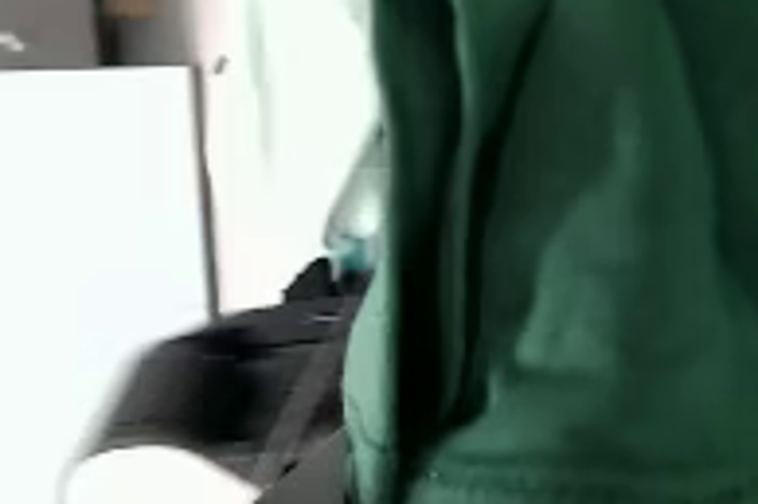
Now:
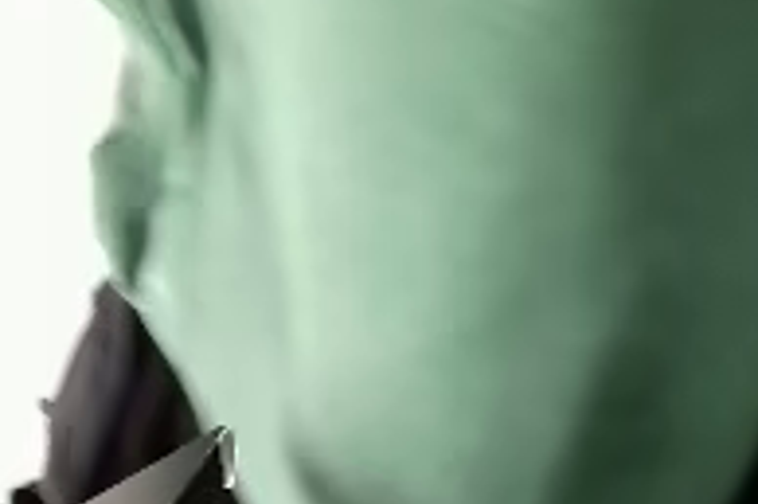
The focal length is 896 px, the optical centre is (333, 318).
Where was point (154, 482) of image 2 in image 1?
on the gripper
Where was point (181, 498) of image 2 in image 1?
on the gripper
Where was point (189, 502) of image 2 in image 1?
on the gripper
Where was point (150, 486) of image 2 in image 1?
on the gripper
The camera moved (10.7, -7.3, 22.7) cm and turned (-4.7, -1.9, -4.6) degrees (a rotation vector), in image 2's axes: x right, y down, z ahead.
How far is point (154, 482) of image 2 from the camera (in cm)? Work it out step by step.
In image 1: it moves with the camera, so can't triangulate
Depth ~ 13.9 cm
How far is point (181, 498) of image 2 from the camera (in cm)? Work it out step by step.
In image 1: it moves with the camera, so can't triangulate
Depth ~ 13.8 cm
